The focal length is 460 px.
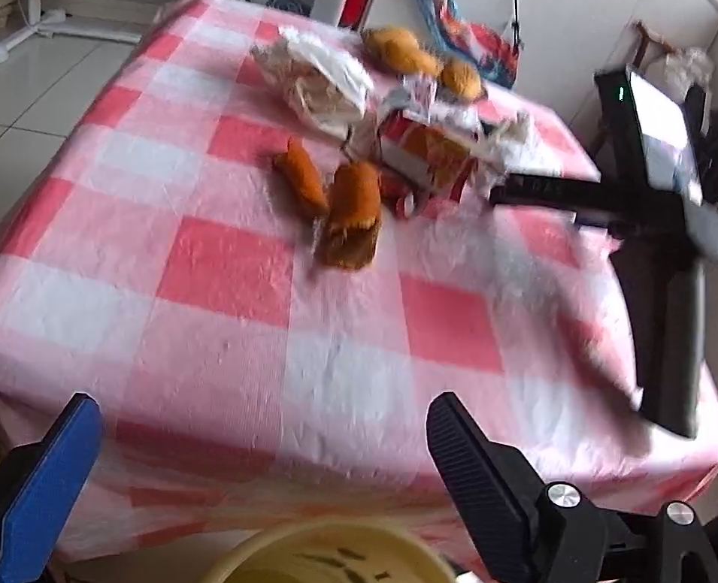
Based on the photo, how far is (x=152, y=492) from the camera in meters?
0.224

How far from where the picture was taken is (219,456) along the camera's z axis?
5.78 inches

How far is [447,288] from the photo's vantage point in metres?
0.244

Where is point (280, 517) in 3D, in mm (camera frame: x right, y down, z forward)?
(-48, 155, 288)

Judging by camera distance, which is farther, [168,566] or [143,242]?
[168,566]

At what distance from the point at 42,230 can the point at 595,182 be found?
0.283 m

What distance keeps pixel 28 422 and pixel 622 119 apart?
0.326 metres

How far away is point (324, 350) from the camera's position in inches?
7.31

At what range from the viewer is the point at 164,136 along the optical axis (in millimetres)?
235

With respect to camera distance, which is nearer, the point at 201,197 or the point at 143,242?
the point at 143,242

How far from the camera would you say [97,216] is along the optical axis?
0.180 metres

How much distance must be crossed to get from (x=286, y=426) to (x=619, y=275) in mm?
220

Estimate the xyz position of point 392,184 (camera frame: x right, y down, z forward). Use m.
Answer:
(0.021, -0.063, 0.271)

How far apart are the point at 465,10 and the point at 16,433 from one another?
1344 millimetres

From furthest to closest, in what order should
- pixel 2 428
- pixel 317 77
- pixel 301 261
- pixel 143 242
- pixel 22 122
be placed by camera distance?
pixel 22 122
pixel 317 77
pixel 301 261
pixel 143 242
pixel 2 428

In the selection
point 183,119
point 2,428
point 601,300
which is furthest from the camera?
point 601,300

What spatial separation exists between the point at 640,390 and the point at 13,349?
1.095 feet

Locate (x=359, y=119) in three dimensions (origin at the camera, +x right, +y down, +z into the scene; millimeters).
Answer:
(3, -112, 290)

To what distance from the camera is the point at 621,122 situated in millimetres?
227

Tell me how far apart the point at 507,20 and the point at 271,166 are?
121.5 cm

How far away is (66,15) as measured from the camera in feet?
3.727

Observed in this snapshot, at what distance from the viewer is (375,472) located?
0.163m

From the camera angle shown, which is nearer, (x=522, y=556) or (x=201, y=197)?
(x=522, y=556)
